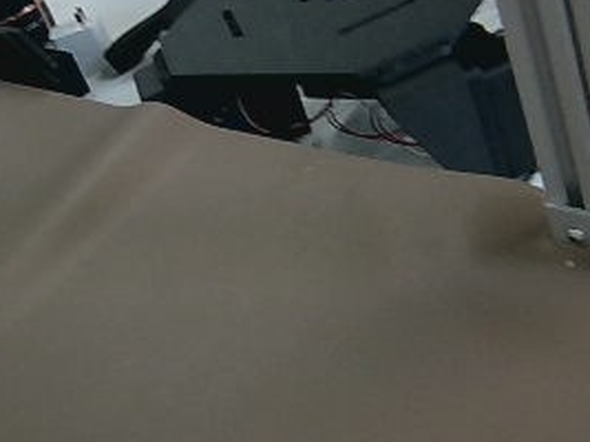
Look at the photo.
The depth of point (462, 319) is 48 cm.
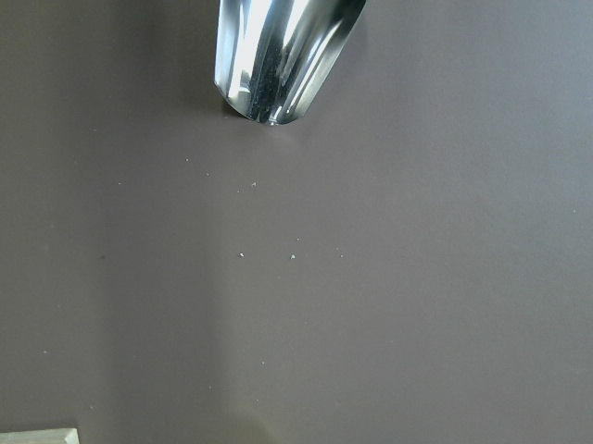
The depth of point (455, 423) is 35 cm.
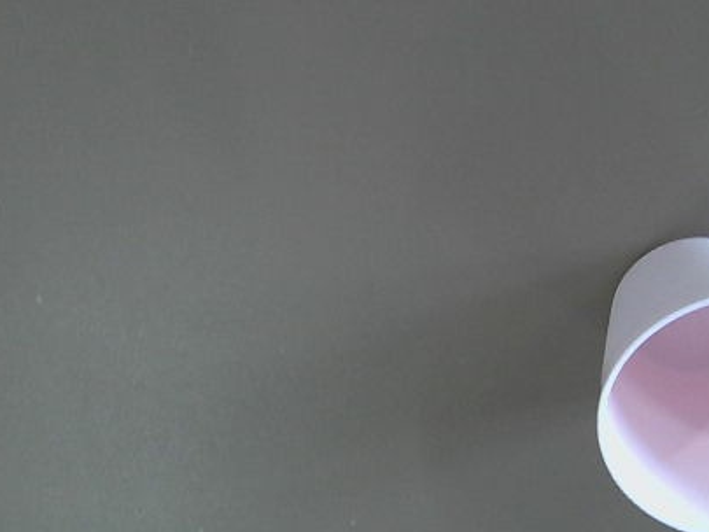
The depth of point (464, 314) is 30 cm.
